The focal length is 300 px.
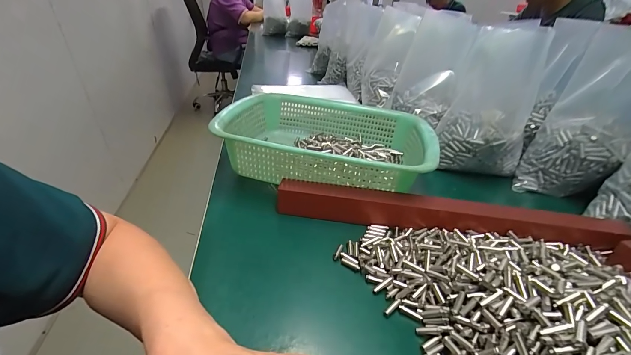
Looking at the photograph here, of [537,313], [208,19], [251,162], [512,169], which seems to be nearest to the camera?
[537,313]

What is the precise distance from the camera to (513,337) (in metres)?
0.210

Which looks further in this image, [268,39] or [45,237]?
[268,39]

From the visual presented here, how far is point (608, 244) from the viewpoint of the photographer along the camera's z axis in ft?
1.070

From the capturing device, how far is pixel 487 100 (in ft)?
1.524

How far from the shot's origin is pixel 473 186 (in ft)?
1.617

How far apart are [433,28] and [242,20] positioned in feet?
6.315

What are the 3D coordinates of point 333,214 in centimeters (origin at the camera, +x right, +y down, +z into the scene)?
(2.2, 4.5, 36.4)

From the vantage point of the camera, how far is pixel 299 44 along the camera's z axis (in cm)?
140.6

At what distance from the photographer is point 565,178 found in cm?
42.3

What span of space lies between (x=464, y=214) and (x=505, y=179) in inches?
7.72

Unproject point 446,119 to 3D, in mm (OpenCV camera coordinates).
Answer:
(213, -95, 483)

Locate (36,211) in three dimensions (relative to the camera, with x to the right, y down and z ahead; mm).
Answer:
(-205, 25, 218)

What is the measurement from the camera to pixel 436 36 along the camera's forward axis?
55.4cm

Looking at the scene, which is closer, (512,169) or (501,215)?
(501,215)

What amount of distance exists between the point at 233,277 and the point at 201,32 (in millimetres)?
2235

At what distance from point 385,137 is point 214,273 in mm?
360

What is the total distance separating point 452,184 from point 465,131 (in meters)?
0.099

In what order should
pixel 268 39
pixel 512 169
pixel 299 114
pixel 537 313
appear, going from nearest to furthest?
pixel 537 313 < pixel 512 169 < pixel 299 114 < pixel 268 39

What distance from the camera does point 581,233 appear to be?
1.080 feet

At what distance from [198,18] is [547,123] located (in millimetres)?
2248

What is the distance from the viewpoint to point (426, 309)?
26.1cm

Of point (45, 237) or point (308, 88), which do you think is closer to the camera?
point (45, 237)
